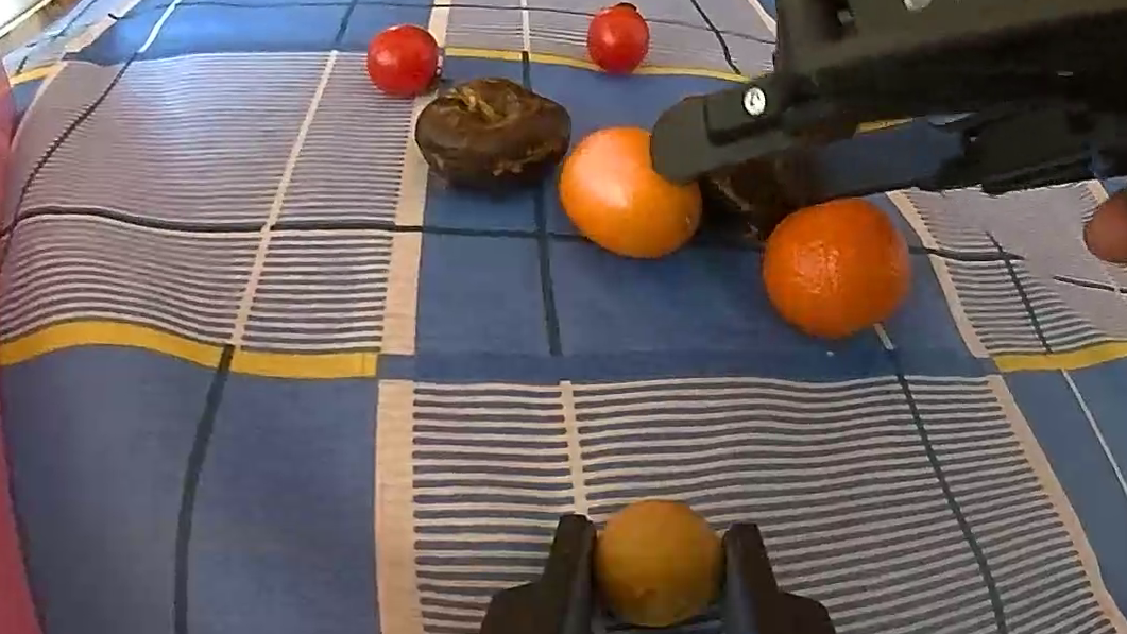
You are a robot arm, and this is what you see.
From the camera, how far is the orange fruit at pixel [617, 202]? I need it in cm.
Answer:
16.2 centimetres
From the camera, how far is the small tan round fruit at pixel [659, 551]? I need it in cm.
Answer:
10.8 centimetres
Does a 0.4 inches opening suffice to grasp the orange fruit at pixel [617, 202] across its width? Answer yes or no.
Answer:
no
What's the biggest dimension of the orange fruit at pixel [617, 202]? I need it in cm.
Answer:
3.9 centimetres
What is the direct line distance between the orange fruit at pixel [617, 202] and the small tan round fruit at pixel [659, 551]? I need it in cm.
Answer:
9.2 centimetres
